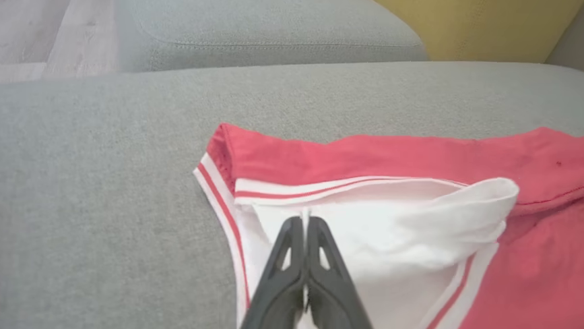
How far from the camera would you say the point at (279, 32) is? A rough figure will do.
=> Approximately 55 centimeters
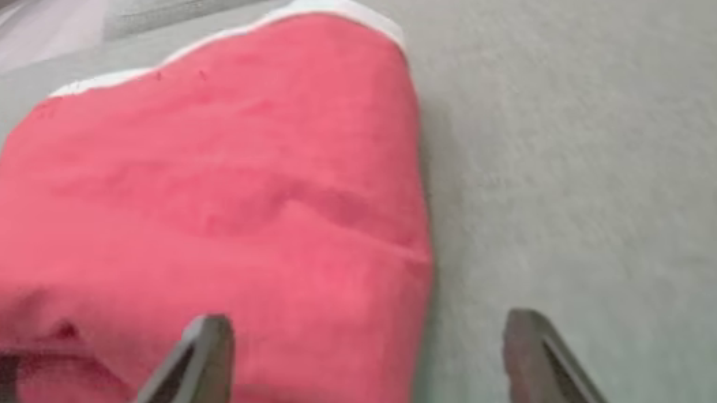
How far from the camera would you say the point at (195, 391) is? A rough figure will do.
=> Approximately 9 centimeters
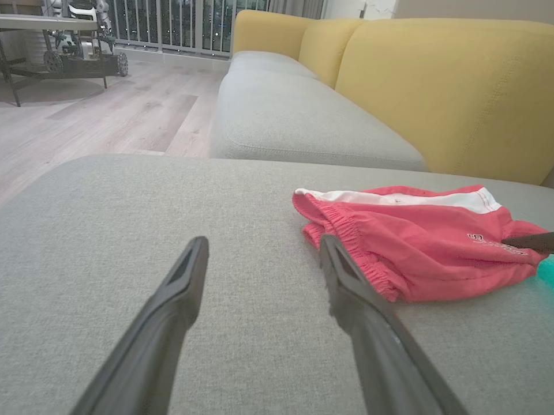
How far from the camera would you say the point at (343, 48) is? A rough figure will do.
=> Approximately 162 centimeters
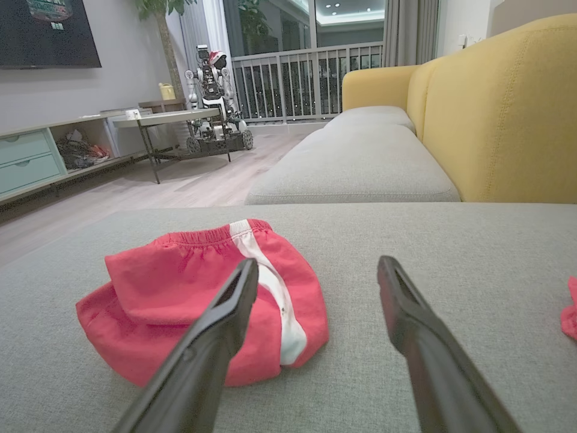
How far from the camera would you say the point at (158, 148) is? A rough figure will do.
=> Approximately 344 centimeters
